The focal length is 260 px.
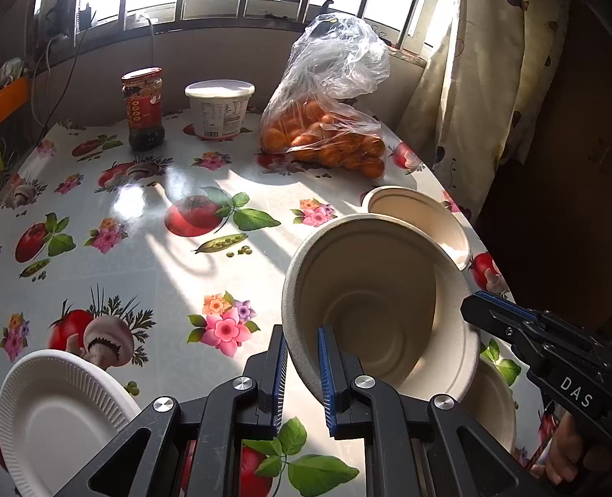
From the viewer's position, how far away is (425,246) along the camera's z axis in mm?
166

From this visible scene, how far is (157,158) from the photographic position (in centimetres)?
33.5

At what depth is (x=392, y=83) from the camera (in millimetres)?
591

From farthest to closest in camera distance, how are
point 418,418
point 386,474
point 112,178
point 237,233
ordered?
point 112,178
point 237,233
point 418,418
point 386,474

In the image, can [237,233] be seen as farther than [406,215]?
No

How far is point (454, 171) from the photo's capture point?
48.9 cm

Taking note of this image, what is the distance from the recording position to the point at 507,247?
0.757 meters

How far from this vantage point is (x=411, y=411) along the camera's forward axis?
65 mm

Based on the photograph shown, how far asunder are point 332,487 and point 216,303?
0.586 feet

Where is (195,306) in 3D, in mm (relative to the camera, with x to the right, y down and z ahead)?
(-94, 48, 202)

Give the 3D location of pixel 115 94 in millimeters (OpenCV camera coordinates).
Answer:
(-435, -371, 396)

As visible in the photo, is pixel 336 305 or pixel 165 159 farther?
pixel 165 159

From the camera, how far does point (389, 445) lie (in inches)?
1.90

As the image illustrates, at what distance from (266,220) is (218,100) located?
0.732ft

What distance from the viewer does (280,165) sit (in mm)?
369

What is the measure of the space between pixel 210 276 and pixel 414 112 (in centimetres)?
68.8

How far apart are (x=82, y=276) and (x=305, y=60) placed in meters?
0.387

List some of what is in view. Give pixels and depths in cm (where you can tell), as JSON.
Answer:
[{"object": "white paper plate", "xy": [56, 418]}, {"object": "white tub", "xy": [220, 109], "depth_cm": 35.0}, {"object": "red-labelled jar", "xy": [143, 109], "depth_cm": 29.6}, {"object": "curtain", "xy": [483, 77]}]
